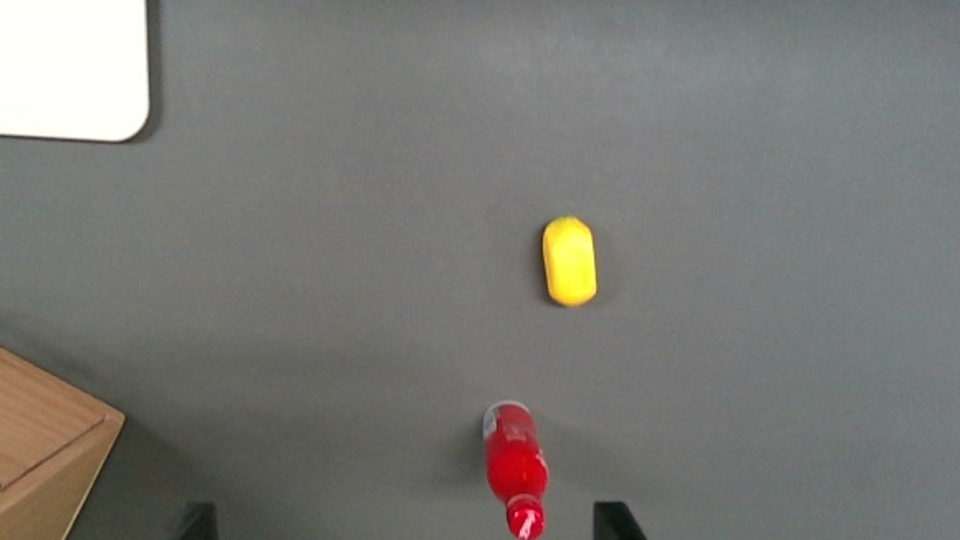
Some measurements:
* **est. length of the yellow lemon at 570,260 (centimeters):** 9
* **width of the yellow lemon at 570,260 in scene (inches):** 2
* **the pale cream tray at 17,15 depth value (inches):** 23
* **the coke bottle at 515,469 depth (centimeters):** 52
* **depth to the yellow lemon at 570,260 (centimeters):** 57
